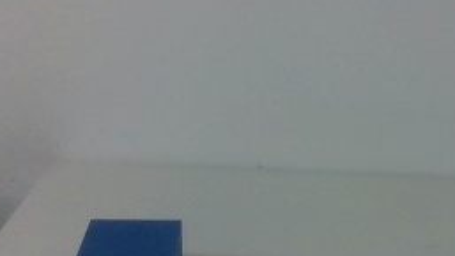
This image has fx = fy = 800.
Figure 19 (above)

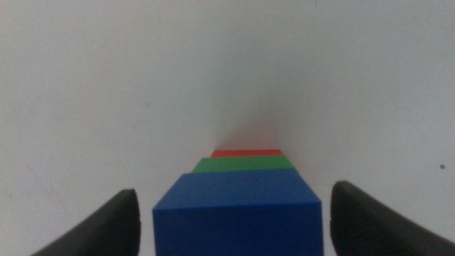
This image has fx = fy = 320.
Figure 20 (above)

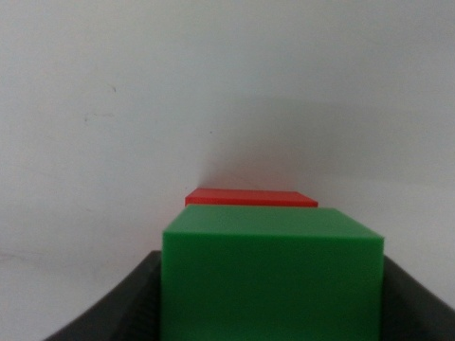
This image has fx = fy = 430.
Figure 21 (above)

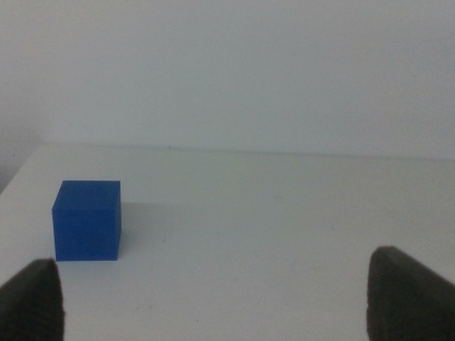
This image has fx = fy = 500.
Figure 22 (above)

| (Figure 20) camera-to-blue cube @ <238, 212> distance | 5 inches |
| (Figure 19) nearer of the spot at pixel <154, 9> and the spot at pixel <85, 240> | The spot at pixel <85, 240> |
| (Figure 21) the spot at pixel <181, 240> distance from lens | 4 inches |
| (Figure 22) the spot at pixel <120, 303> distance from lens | 15 inches |
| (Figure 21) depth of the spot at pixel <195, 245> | 4 inches |
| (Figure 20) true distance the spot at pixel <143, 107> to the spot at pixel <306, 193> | 6 inches |
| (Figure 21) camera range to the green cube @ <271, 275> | 4 inches |
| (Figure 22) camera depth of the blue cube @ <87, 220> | 16 inches |
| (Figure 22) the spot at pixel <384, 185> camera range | 24 inches |
